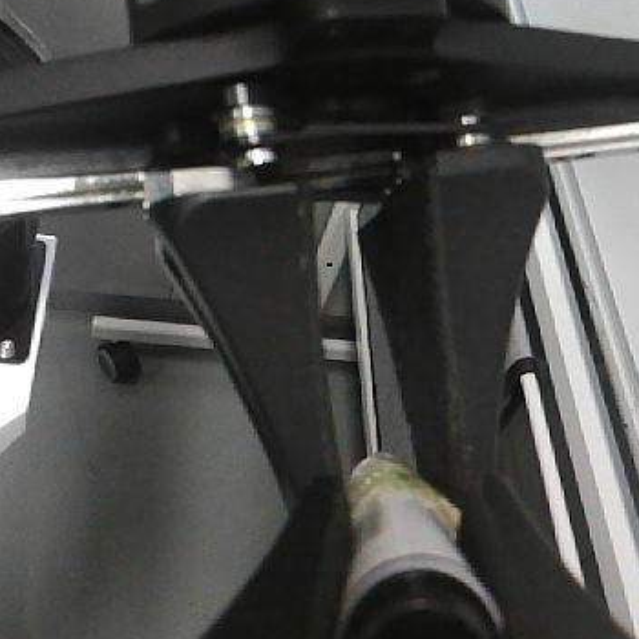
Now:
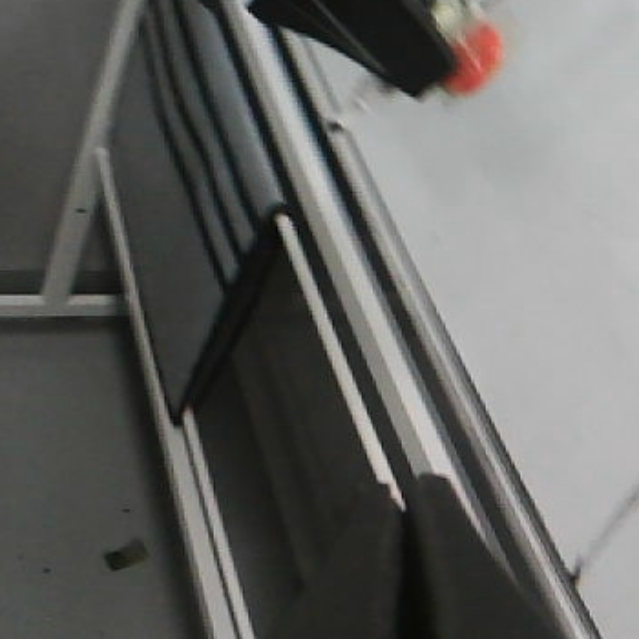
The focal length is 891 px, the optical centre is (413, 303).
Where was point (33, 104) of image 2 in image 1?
hidden
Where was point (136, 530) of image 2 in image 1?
hidden
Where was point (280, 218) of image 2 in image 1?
[525, 373]
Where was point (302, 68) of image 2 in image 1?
[572, 223]
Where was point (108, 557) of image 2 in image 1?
hidden
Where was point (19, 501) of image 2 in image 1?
[238, 540]
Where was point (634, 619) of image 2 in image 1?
out of view
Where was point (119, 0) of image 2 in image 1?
hidden
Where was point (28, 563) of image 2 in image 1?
hidden
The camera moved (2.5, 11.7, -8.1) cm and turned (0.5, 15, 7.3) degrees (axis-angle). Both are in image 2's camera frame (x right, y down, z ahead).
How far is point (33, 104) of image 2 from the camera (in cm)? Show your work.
Same point in image 1: hidden, so can't triangulate
Estimated depth ≈ 106.3 cm
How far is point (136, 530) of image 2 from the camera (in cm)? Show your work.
Same point in image 1: hidden, so can't triangulate
Estimated depth ≈ 123.8 cm
